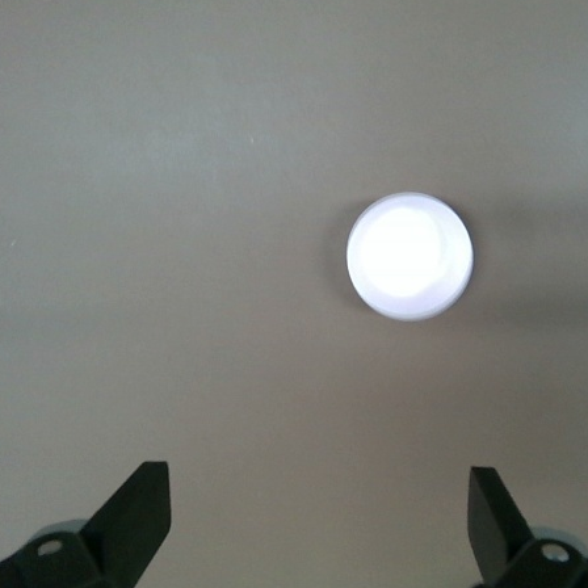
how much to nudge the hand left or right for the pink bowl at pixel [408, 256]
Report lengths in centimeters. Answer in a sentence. Relative to the jaws, the side-to-side position of the pink bowl is 6.8 cm to the right.
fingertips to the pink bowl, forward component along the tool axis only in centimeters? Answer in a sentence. Along where the gripper points, the separation between its tips and the pink bowl is 36.3 cm.
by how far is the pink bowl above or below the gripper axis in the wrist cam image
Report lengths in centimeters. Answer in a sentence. To line the gripper up with the pink bowl in its own frame, it must move 7.9 cm up.
